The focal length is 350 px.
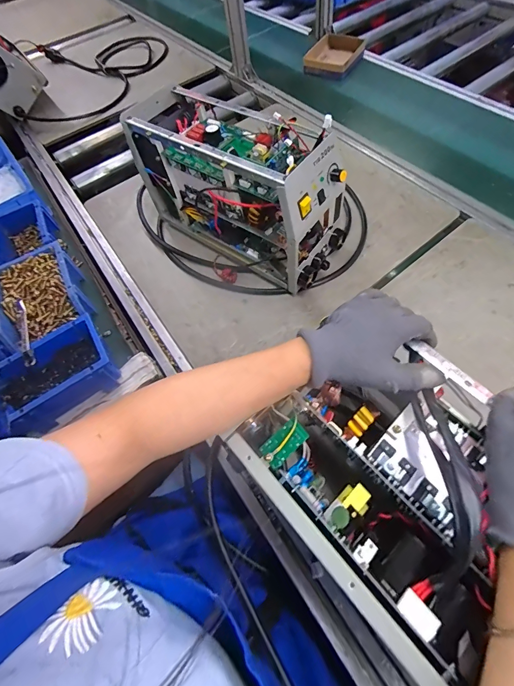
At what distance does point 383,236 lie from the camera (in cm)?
64.8

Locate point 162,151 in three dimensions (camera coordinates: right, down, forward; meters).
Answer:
(-0.156, -0.322, 0.526)

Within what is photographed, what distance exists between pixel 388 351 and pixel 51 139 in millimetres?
1113

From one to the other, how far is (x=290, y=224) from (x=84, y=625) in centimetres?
41.9

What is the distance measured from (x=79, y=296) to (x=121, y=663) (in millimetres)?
474

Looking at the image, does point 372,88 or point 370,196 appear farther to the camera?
point 372,88

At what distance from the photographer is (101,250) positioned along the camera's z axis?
0.71 m

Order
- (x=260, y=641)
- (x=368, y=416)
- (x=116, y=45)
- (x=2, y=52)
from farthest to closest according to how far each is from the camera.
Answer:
1. (x=116, y=45)
2. (x=2, y=52)
3. (x=260, y=641)
4. (x=368, y=416)

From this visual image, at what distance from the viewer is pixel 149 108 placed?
52.7cm

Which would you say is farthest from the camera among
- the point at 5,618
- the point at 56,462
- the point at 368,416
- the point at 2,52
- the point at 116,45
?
the point at 116,45

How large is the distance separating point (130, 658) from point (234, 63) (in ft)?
4.01

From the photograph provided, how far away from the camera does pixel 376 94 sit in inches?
32.73

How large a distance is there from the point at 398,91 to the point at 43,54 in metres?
1.31

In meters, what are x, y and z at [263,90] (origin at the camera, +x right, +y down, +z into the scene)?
(0.020, -0.755, 0.898)

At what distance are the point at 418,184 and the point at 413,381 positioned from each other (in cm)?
56.4

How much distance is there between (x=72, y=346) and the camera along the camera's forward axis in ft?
1.80

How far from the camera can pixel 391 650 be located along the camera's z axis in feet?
1.02

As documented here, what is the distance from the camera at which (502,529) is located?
0.29 m

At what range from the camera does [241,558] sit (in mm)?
532

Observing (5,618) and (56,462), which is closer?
(5,618)

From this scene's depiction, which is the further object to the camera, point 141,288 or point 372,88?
point 372,88

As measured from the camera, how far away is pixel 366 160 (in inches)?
28.19

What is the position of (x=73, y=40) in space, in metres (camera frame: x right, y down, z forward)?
(-0.753, -1.242, 1.213)
